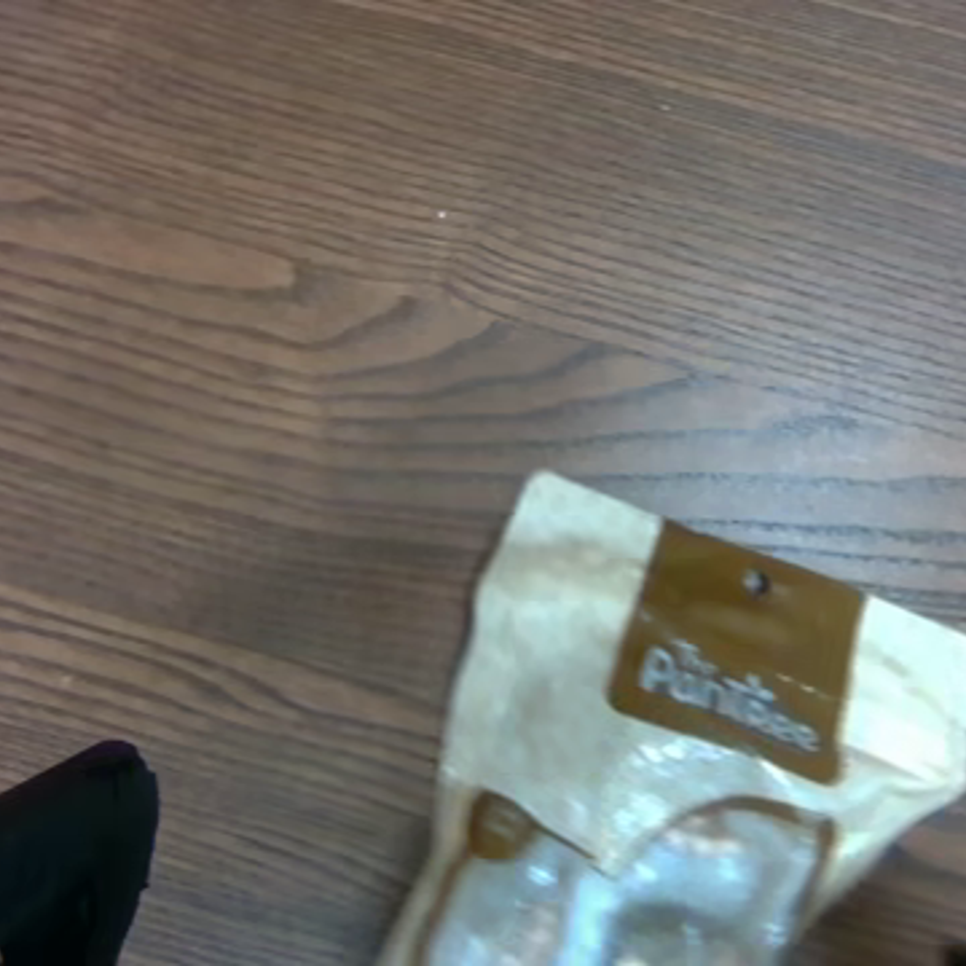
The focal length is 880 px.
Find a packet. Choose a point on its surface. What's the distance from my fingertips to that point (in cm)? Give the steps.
Where the fingertips would meet: pixel (596, 795), depth ≈ 9.5 cm
Packet: pixel (712, 725), depth ≈ 26.9 cm
Ahead = object depth - fingertip depth = 26.9 - 9.5 = 17.4 cm
Right of the fingertips ≈ 3.4 cm
Down from the fingertips ≈ 4.0 cm
Straight-line distance = sqrt(ahead^2 + right^2 + down^2) = sqrt(17.4^2 + 3.4^2 + 4.0^2) = 18.2 cm
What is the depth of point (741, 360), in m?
0.287
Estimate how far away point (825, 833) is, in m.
0.271
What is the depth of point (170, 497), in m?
0.278
